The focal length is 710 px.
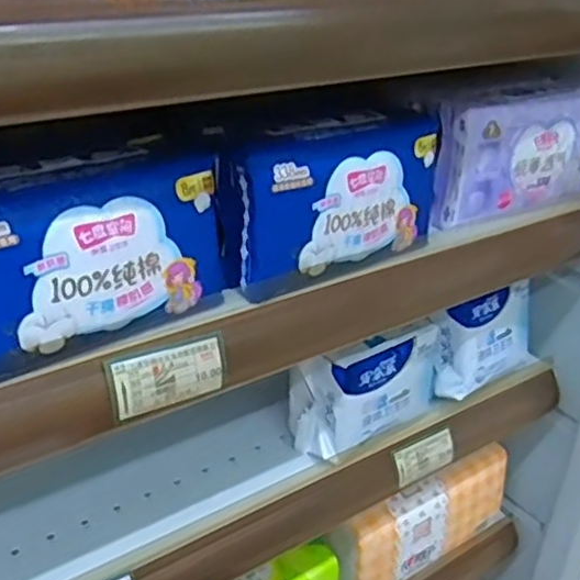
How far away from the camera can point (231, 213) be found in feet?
1.283

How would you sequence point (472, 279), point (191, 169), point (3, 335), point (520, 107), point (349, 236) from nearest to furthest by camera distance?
point (3, 335), point (191, 169), point (349, 236), point (520, 107), point (472, 279)

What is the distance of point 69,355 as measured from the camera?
34.5cm

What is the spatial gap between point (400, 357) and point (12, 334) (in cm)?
27.8

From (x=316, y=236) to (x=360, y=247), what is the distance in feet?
0.123

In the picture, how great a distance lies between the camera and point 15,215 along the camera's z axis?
1.023ft

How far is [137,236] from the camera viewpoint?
13.64 inches

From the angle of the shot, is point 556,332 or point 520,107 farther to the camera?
point 556,332

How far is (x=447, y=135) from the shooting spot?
0.480 m

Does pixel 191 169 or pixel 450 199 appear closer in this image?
pixel 191 169

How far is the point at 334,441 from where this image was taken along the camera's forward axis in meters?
0.514

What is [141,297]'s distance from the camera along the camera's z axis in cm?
35.9

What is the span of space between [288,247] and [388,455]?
0.714ft

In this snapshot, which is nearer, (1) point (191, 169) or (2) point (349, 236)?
(1) point (191, 169)

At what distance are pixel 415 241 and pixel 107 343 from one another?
212 millimetres

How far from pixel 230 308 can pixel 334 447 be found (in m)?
0.166

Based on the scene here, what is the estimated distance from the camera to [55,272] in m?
0.326

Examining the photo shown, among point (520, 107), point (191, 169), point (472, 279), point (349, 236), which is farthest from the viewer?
point (472, 279)

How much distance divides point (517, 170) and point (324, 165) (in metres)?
0.186

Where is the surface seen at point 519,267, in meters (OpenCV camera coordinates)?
(0.209, -0.020, 0.638)

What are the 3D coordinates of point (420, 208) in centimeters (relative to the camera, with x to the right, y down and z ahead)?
(8.4, -5.2, 45.2)

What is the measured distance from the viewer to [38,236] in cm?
31.7

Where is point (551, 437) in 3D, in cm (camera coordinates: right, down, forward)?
(27.1, 15.3, 71.6)
